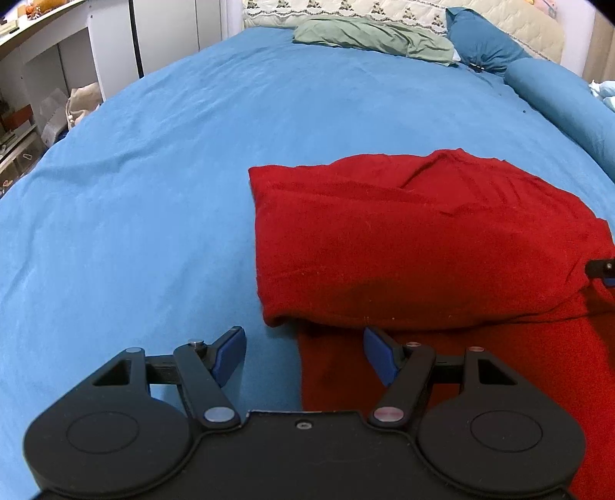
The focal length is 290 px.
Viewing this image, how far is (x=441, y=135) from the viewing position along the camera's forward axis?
33.2cm

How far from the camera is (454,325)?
148mm

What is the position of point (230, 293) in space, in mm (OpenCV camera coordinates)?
(-44, 17, 169)

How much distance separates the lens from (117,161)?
0.257m

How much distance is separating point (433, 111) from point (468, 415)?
1.589 feet

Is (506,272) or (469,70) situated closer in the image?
(506,272)

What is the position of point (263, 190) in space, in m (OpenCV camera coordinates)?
(-0.031, -0.058, 0.213)

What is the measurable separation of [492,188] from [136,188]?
1.201ft

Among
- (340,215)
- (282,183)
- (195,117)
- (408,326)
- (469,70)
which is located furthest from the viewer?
(469,70)

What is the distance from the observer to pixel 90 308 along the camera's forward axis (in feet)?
0.505

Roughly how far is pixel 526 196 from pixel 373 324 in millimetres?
272

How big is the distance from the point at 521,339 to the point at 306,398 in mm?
140

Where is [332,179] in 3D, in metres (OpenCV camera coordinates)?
(0.022, -0.067, 0.213)

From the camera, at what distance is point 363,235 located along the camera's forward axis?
165mm

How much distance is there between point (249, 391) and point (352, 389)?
0.170ft

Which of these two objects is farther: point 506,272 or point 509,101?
point 509,101

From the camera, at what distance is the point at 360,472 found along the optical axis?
0.142 ft

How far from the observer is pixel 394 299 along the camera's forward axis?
0.489 feet

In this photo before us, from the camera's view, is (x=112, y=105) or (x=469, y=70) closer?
(x=112, y=105)

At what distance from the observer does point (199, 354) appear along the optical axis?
3.88 inches

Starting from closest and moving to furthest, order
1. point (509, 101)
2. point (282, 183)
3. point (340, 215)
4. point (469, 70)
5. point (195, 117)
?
1. point (340, 215)
2. point (282, 183)
3. point (195, 117)
4. point (509, 101)
5. point (469, 70)

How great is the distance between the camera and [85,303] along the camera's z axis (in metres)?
0.156

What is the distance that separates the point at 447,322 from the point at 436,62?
1.079 m
